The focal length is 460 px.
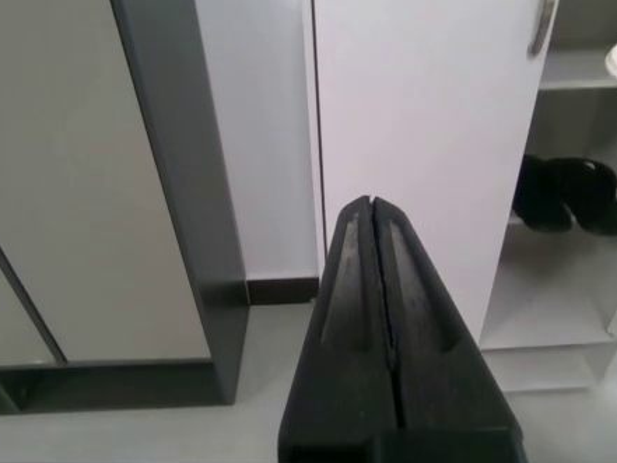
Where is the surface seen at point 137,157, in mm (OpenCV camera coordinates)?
(-182, -79, 503)

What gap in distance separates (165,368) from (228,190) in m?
0.311

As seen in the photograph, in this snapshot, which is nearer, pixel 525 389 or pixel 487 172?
pixel 487 172

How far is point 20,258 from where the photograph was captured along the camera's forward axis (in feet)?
1.944

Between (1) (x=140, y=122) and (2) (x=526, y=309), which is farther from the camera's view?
(2) (x=526, y=309)

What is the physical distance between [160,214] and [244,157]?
0.271 metres

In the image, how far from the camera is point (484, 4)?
40.9 cm

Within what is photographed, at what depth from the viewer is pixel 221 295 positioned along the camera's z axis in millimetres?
735

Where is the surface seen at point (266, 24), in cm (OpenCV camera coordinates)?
(-6.1, -29.4, 66.4)

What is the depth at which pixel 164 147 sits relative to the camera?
51.1 cm

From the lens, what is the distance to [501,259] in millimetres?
816

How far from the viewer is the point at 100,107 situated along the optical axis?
1.549 ft

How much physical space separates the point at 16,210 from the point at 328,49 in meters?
0.401

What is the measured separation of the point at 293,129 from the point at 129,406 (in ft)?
1.747

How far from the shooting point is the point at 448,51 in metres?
0.433

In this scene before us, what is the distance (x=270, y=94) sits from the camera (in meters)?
0.722

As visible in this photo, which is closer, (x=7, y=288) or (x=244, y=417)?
(x=7, y=288)

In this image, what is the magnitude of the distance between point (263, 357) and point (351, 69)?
23.01 inches

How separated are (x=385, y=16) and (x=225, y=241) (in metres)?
0.455

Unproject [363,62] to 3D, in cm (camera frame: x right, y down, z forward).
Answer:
(5.1, -16.1, 44.1)

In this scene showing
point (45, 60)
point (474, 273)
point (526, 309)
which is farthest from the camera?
point (526, 309)

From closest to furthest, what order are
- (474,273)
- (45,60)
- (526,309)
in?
1. (45,60)
2. (474,273)
3. (526,309)

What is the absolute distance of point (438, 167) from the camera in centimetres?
50.5
